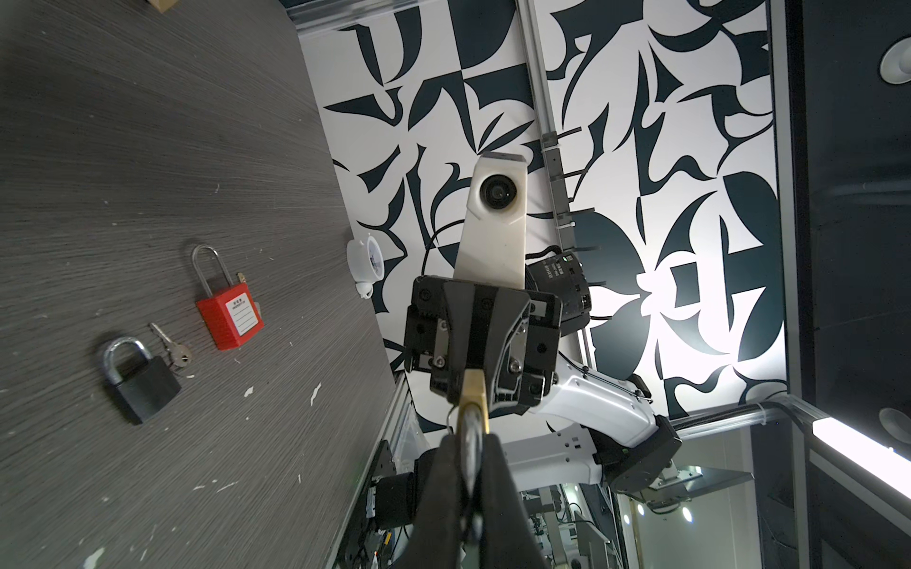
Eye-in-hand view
Query: Are both of these false from the camera's view: 'the black padlock is right of the gripper' and 'the gripper is left of the black padlock'? Return JSON.
Result: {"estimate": "yes"}
Query: For 'the gripper does not have the small key near 178,350 on its ___ side' to be accurate in the camera view, which word goes in the blank, left or right? Return JSON.
Result: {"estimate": "right"}
